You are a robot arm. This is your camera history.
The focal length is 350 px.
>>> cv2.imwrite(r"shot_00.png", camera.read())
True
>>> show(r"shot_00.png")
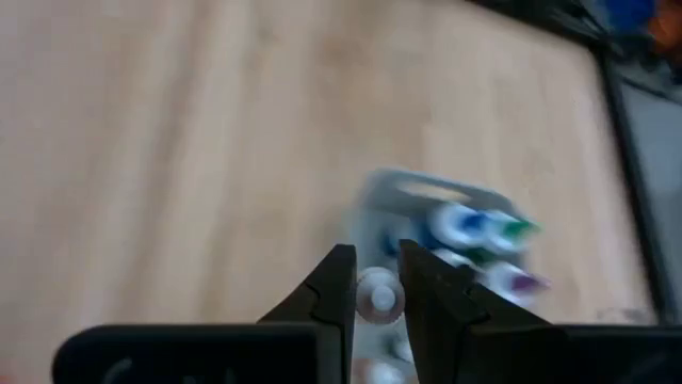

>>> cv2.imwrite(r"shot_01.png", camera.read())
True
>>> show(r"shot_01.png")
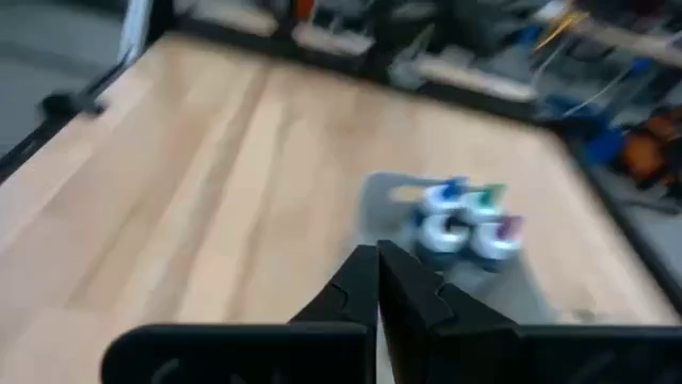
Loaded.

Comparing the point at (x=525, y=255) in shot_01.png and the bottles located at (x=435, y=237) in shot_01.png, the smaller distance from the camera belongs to the bottles located at (x=435, y=237) in shot_01.png.
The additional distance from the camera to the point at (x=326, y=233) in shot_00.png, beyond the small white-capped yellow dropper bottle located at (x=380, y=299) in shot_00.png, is 20.8 cm.
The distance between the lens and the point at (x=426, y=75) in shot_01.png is 66.6 cm.
